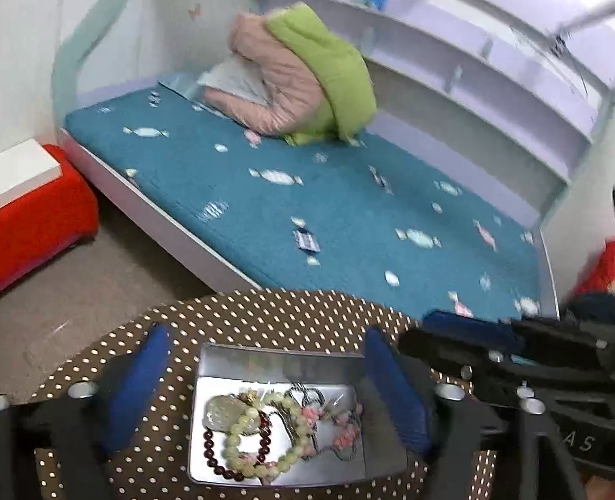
farther from camera: the point at (461,409) than the point at (19,288)? Answer yes or no.

no

The red stool near (29,227): less than 0.52 metres from camera? Answer yes or no.

no

What's the distance between the point at (19,288) and the teal candy-print cover near (343,211)? In m, please. Reply in plain English.

roughly 1.207 metres

what is distance of the point at (166,146) to the camera
In m, please. Reply in plain English.

Approximately 0.946 metres.

depth from camera for the point at (390,24)
In m, please. Reply in plain English.

1.194 metres, roughly.

Distance, the red stool near (29,227) to the point at (390,24)? In m, please. Reply in plain English.

Roughly 1.725 metres.

